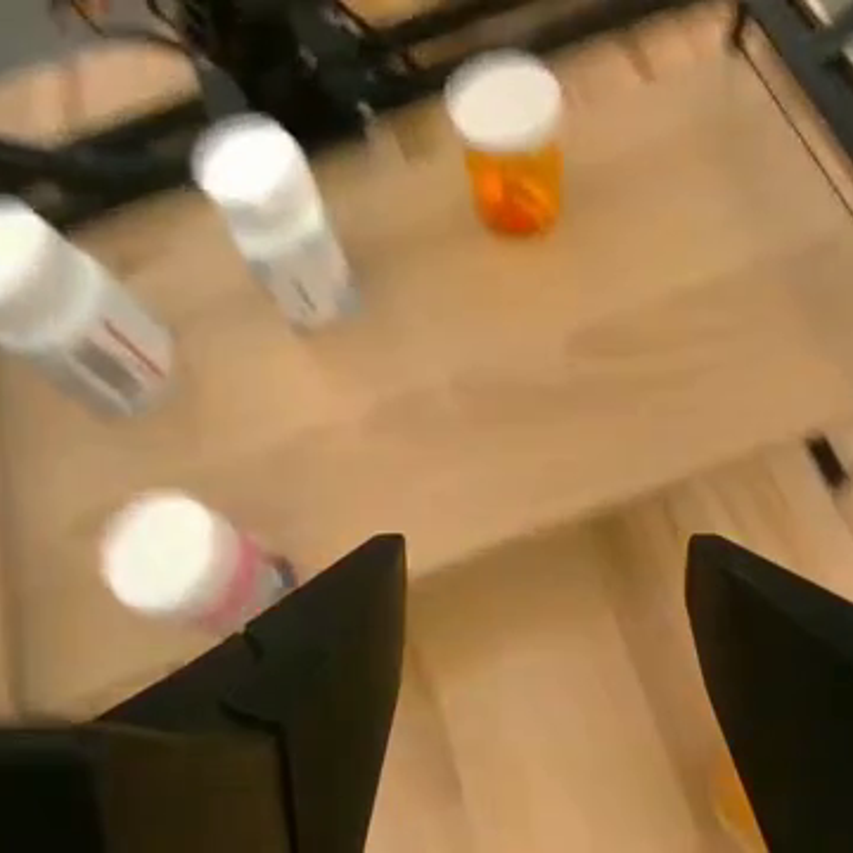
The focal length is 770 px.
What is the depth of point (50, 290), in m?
0.291
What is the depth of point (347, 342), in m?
0.351
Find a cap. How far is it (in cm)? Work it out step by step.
Location: (501, 86)
Edges: (446, 101), (560, 101)
Size in pixels = 560 - 446 = 114 px
True size ≈ 4.6 cm
Distance from the camera = focal length * true size / size in pixels = 770 * 4.6 / 114 = 31.1 cm
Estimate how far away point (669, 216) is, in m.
0.356
